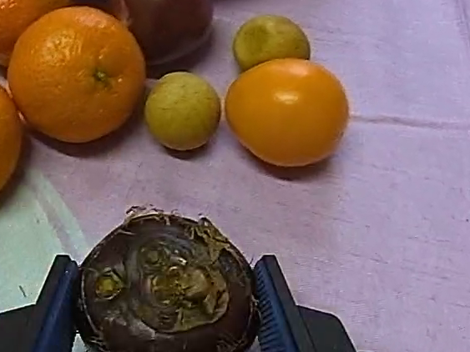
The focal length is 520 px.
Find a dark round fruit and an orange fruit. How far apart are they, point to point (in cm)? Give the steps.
Dark round fruit: at (166, 307), depth ≈ 10.1 cm
Orange fruit: at (78, 66), depth ≈ 15.6 cm
Offset in the image plane ≈ 6.3 cm
Depth offset = 15.6 - 10.1 = 5.5 cm
Straight-line distance = √(offset in the image plane² + depth offset²) = √(6.3² + 5.5²) = 8.4 cm
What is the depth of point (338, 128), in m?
0.151
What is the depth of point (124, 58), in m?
0.160
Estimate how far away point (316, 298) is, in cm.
13.8
